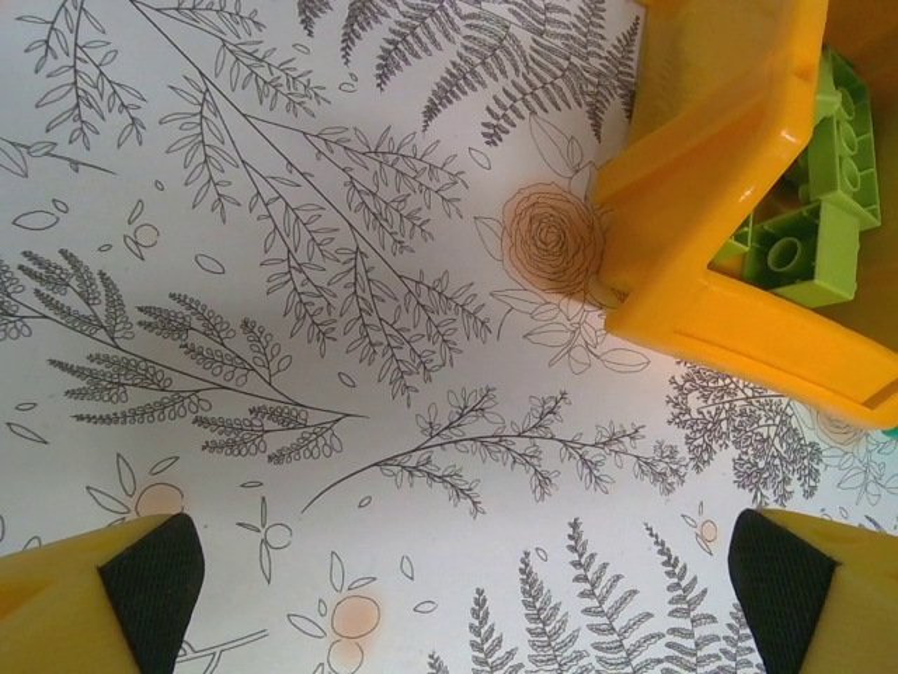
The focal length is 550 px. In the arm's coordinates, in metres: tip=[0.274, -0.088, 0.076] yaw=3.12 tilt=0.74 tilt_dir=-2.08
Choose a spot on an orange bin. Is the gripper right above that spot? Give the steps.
Orange bin: at (727, 66)
Spot straight below the gripper: (372, 501)
Error right in the picture ≈ 0.085 m
Error up in the picture ≈ 0.119 m
Picture right, in the arm's axes = (cos(yaw), sin(yaw)) = (cos(3.12), sin(3.12)) = (-1.000, 0.022)
Picture up, in the arm's axes = (-sin(yaw), cos(yaw)) = (-0.022, -1.000)
Move = error right · picture right + error up · picture up = 0.085 · (-1.000, 0.022) + 0.119 · (-0.022, -1.000) = (-0.088, -0.117) m
Goal = tip + move = (0.274, -0.088) + (-0.088, -0.117) = (0.186, -0.205) m
Distance to move = √((-0.088)² + (-0.117)²) = 0.146 m
Lined up (within 0.02 m)? 0.146 ≥ 0.02, so no
